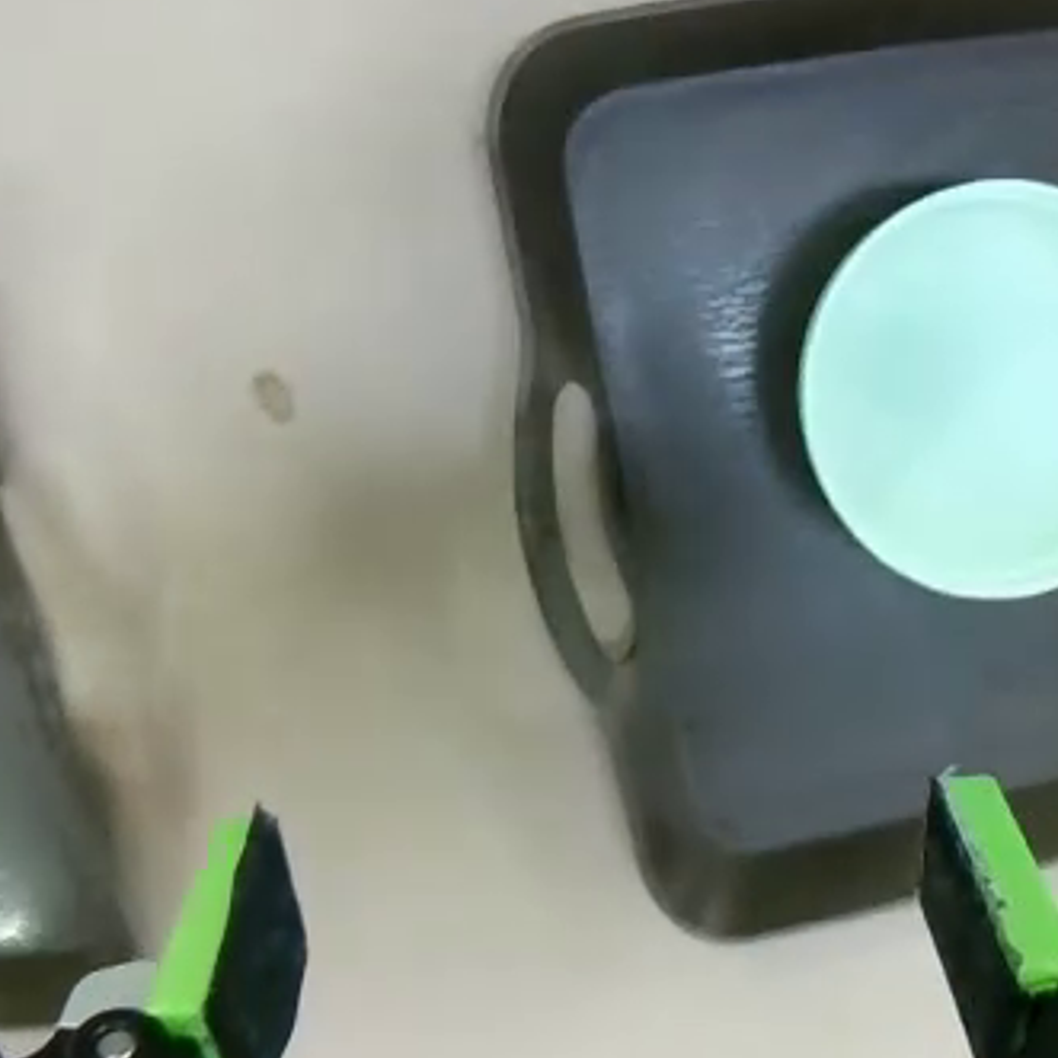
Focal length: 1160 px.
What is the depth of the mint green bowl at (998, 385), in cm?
31.3
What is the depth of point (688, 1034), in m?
0.39
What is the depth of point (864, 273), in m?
0.30
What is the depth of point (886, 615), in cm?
36.6
